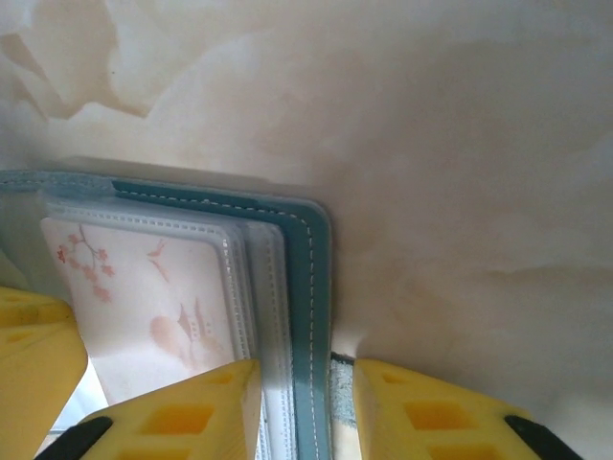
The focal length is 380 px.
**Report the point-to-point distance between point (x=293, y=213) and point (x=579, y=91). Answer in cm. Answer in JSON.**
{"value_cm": 5}

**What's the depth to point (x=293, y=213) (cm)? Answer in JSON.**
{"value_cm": 8}

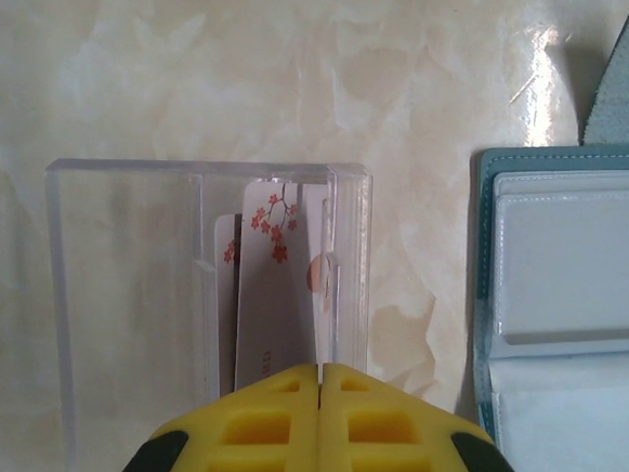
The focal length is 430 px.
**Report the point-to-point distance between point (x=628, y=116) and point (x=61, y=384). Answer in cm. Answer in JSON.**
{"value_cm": 24}

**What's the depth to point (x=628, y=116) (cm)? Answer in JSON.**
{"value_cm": 16}

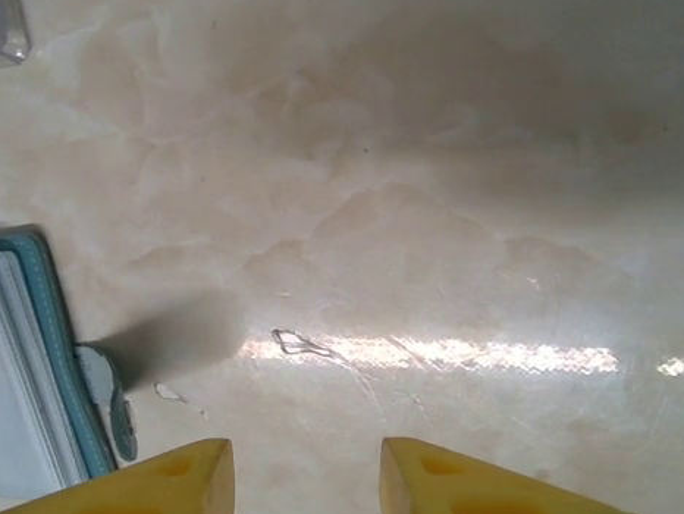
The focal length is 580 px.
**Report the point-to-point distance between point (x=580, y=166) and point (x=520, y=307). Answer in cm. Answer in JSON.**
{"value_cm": 4}

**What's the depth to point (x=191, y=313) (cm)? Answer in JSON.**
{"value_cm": 17}

